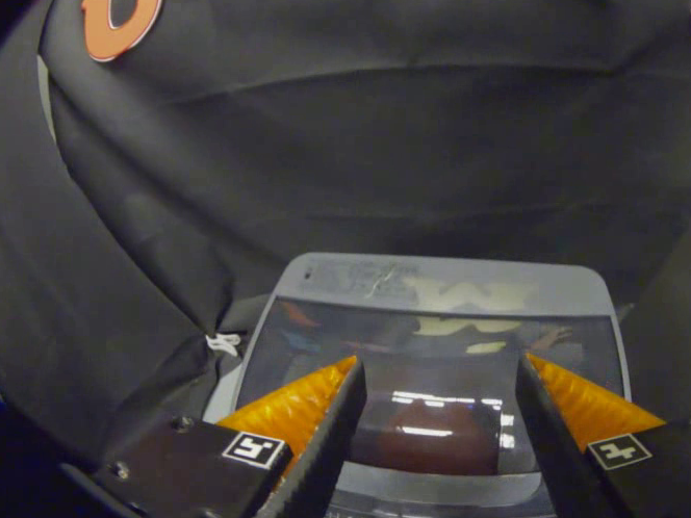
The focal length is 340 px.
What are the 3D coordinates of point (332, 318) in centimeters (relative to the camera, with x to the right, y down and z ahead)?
(-1.4, 6.5, 31.6)

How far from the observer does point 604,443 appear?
5.9 centimetres

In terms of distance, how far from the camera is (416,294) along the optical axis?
302 millimetres

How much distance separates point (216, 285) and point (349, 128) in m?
0.697

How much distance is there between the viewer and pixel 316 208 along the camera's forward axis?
2.169 ft

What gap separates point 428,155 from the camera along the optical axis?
0.511 meters

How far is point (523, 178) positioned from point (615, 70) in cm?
27.8

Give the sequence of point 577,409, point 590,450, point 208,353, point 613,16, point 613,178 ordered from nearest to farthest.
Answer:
point 590,450 → point 577,409 → point 613,16 → point 613,178 → point 208,353

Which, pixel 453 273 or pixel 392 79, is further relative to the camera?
pixel 392 79

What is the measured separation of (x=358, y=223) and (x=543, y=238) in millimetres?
390

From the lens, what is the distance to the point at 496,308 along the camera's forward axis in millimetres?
268

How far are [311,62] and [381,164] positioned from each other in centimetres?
23.2

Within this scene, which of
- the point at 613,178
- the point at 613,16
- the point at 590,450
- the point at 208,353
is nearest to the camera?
the point at 590,450

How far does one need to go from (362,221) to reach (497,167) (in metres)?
0.287

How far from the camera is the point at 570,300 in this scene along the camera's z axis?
24.7 cm

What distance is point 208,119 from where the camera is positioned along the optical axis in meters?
0.526

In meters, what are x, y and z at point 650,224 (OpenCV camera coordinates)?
(0.656, -0.076, 0.504)

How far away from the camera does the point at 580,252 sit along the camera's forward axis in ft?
2.023

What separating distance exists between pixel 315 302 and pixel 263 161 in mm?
377

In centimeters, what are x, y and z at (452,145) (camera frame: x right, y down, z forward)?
(16.2, -20.9, 48.5)

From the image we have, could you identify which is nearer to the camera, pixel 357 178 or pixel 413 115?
pixel 413 115

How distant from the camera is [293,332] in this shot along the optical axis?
31.6 cm

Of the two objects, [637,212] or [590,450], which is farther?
[637,212]
